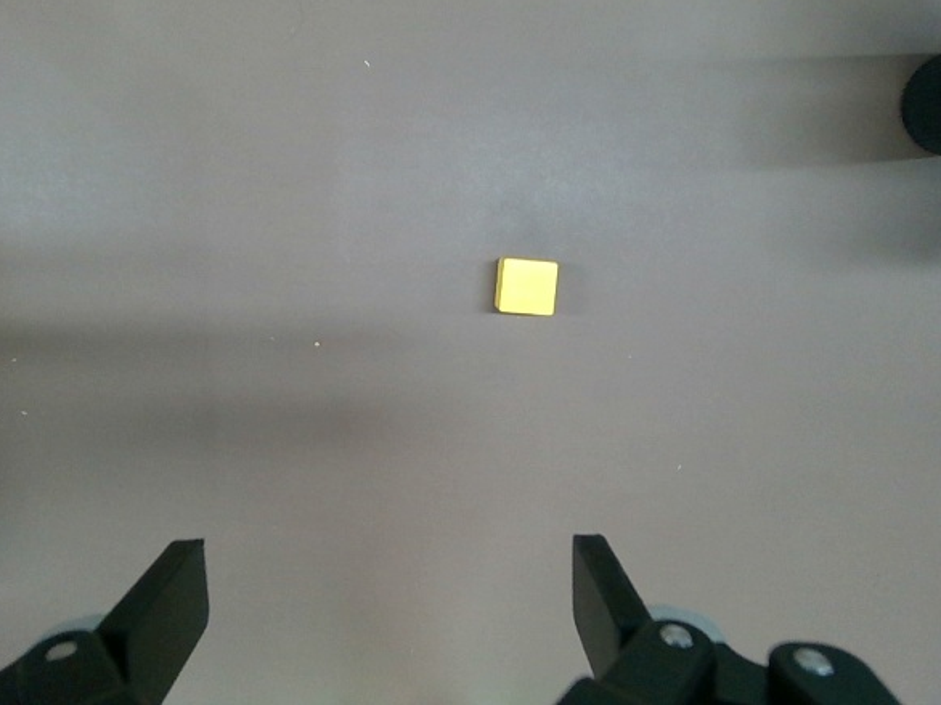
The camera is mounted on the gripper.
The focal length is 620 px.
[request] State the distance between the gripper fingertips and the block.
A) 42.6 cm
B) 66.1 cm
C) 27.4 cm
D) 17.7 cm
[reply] A
